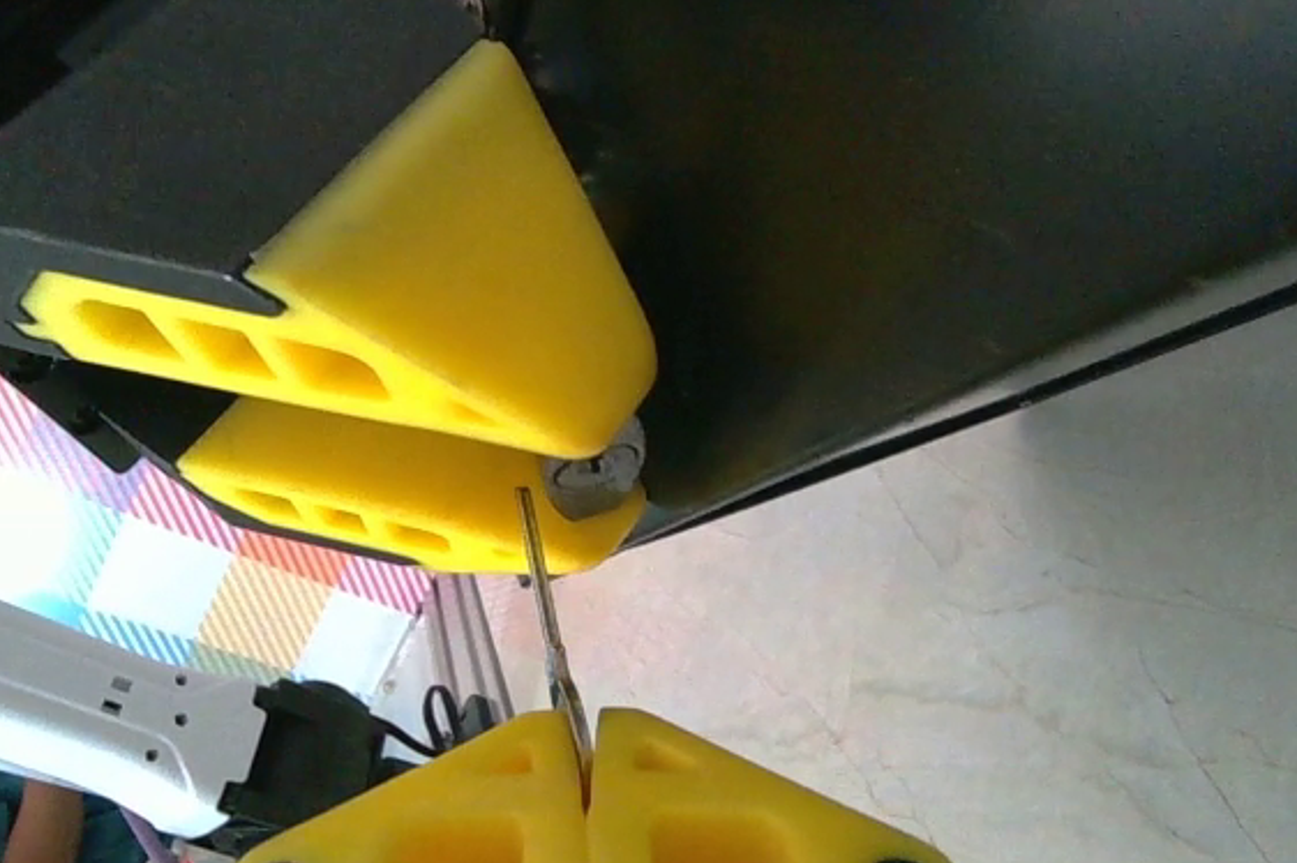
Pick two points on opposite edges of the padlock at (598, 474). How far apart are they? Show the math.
Actual size ≈ 1.4 cm
Edges: (549, 500), (644, 452)
Apparent size = √((644 − 549)² + (500 − 452)²) = 106 px
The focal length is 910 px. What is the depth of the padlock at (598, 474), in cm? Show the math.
Distance = focal length × actual size ÷ apparent size = 910 × 1.4 ÷ 106 = 12.0 cm
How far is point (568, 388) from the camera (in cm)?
9.5
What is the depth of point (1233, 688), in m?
0.199
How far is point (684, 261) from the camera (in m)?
0.108
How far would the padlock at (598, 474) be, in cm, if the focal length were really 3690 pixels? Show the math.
Distance = focal length × actual size ÷ apparent size = 3690 × 1.4 ÷ 106 = 48.7 cm
